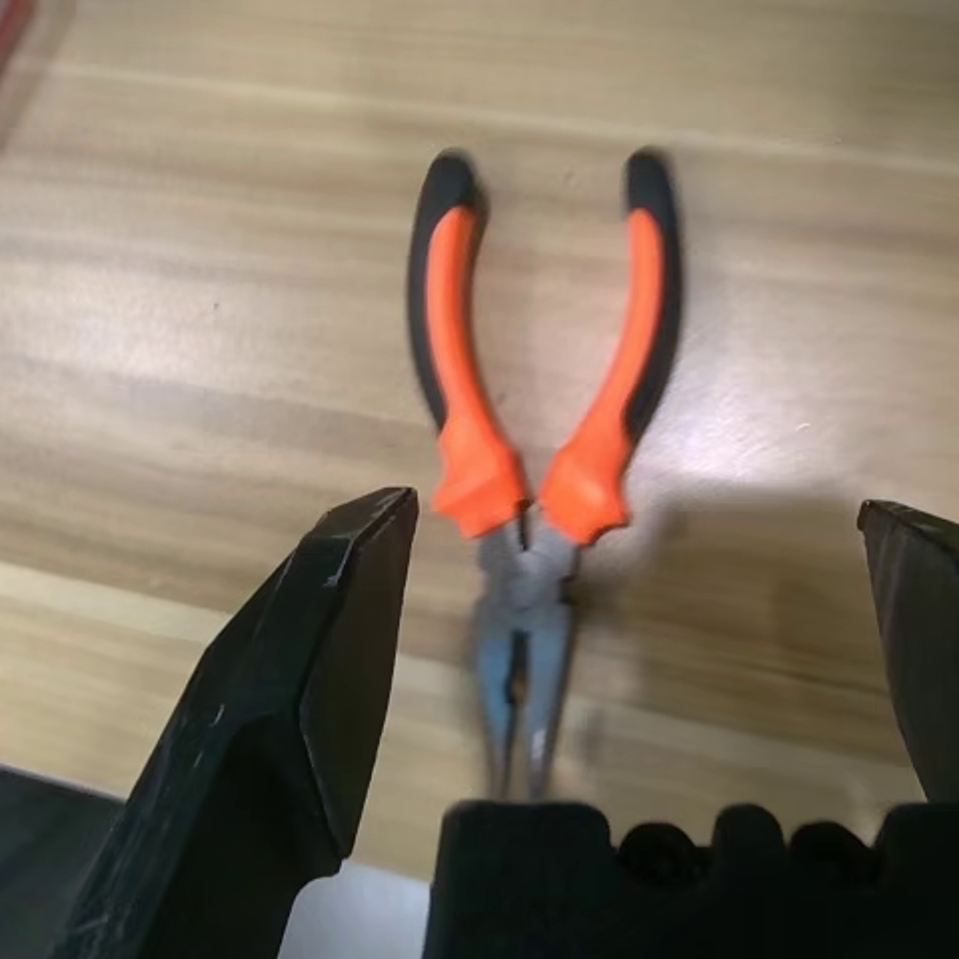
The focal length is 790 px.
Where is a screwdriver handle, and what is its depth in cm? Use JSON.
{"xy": [580, 498], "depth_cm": 18.1}
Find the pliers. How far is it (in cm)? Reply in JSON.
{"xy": [522, 620], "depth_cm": 18.8}
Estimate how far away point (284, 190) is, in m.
0.213
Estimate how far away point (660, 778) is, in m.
0.182
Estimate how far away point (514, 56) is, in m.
0.203
